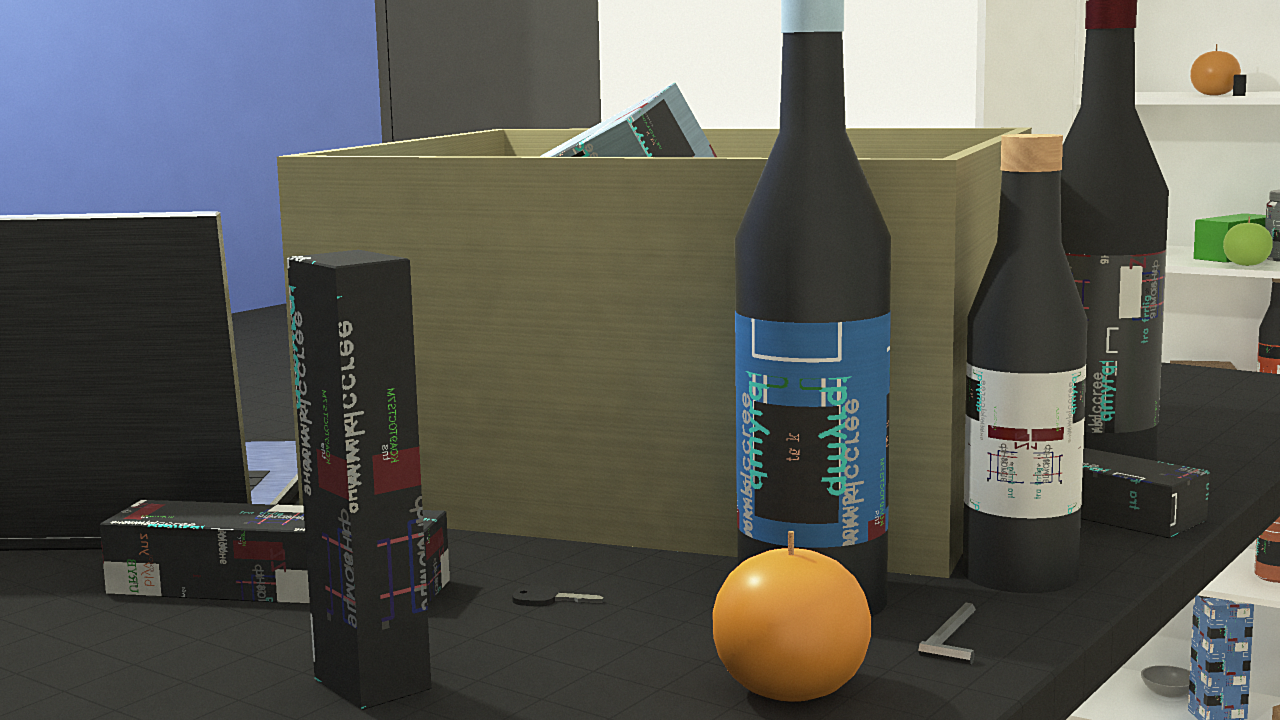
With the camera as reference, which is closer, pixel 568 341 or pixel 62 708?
pixel 62 708

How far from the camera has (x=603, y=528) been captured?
0.893m

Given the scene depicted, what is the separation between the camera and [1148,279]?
0.947m

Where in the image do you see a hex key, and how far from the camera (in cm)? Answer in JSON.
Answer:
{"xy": [944, 634], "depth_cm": 73.4}

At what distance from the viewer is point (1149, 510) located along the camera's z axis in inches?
34.97

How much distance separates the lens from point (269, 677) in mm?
713

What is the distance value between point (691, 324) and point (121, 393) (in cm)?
32.1

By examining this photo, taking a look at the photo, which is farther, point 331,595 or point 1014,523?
point 1014,523

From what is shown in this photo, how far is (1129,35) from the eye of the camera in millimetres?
939

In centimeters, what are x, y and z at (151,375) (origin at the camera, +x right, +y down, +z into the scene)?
(-27.2, 0.9, 86.9)

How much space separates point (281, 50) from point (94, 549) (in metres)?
0.966

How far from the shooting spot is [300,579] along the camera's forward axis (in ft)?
2.639

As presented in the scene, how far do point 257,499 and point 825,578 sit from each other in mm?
434

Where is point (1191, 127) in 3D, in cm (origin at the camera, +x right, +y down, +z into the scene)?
(91.3, -38.5, 258.3)

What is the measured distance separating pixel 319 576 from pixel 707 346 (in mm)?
261

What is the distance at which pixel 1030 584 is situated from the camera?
0.799 metres

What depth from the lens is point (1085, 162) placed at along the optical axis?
94.3cm

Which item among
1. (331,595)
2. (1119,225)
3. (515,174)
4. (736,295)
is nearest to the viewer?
(331,595)
